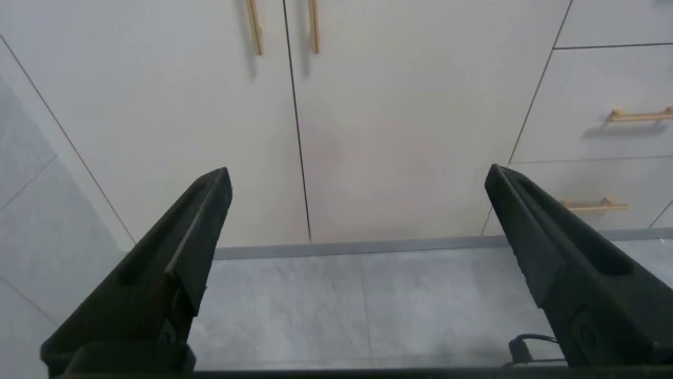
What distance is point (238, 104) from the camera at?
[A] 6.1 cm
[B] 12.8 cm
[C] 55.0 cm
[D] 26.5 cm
[C] 55.0 cm
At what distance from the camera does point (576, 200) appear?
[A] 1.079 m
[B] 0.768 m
[B] 0.768 m
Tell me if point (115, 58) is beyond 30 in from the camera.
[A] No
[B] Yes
[A] No
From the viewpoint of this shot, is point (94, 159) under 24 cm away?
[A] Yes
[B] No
[B] No
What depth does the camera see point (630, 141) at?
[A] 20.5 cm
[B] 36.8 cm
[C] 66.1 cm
[C] 66.1 cm
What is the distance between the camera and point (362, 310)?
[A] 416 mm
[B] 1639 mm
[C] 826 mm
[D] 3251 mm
[C] 826 mm
